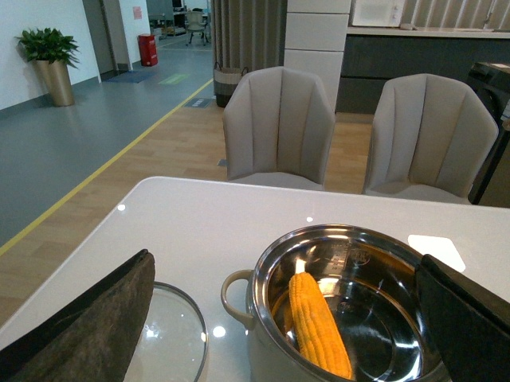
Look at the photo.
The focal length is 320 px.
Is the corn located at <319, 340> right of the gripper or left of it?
right
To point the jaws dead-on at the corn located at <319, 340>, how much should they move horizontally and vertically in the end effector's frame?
right: 6.4 centimeters; down: 24.7 centimeters
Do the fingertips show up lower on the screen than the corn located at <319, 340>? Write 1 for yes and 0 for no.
0
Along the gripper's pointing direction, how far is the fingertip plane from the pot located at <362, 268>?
25.8 centimeters
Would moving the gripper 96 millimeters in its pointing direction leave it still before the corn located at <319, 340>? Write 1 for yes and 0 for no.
1
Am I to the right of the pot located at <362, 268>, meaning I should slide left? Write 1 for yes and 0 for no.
0
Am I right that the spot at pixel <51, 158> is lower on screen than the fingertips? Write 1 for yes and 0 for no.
0
